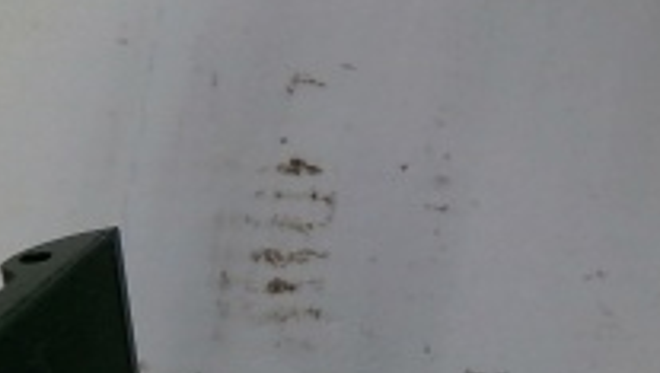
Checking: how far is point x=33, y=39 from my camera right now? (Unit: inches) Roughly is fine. Point x=33, y=39 sits about 11 in away.
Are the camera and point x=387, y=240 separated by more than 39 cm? No
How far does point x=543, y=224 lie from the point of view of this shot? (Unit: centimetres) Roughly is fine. The camera is 26 cm from point x=543, y=224.
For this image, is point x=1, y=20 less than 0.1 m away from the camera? No
